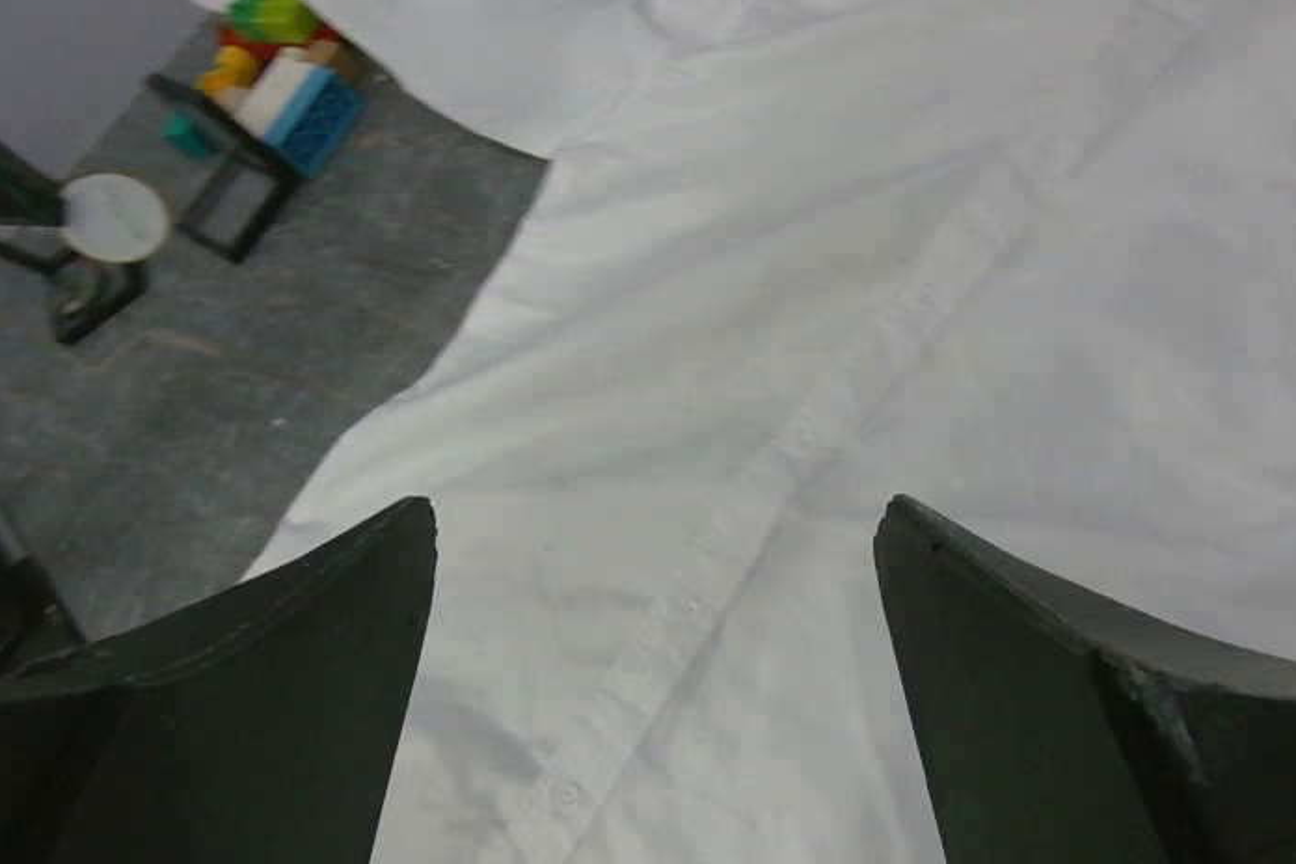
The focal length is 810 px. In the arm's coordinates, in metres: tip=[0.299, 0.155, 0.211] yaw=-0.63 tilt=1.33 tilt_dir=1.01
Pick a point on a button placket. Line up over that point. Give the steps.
Button placket: at (810, 438)
Where the gripper would land: (812, 660)
Error right in the image ≈ 0.007 m
Error up in the image ≈ 0.092 m
Image right, in the arm's axes = (cos(yaw), sin(yaw)) = (cos(-0.63), sin(-0.63)) = (0.808, -0.589)
Image up, in the arm's axes = (-sin(yaw), cos(yaw)) = (0.589, 0.808)
Move = error right × image right + error up × image up = 0.007 × (0.808, -0.589) + 0.092 × (0.589, 0.808) = (0.060, 0.070) m
New position = tip + move = (0.299, 0.155) + (0.060, 0.070) = (0.359, 0.225) m
Distance to move = √(0.060² + 0.070²) = 0.092 m
Lined up already (within 0.02 m)? 0.092 ≥ 0.02, so no
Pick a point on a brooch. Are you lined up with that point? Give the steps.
Brooch: at (114, 216)
Where the gripper would land: (812, 660)
Error right in the image ≈ -0.275 m
Error up in the image ≈ 0.186 m
Image right, in the arm's axes = (cos(yaw), sin(yaw)) = (cos(-0.63), sin(-0.63)) = (0.808, -0.589)
Image up, in the arm's axes = (-sin(yaw), cos(yaw)) = (0.589, 0.808)
Move = error right × image right + error up × image up = -0.275 × (0.808, -0.589) + 0.186 × (0.589, 0.808) = (-0.113, 0.312) m
New position = tip + move = (0.299, 0.155) + (-0.113, 0.312) = (0.186, 0.467) m
Distance to move = √((-0.113)² + 0.312²) = 0.332 m
Lined up (within 0.02 m)? 0.332 ≥ 0.02, so no
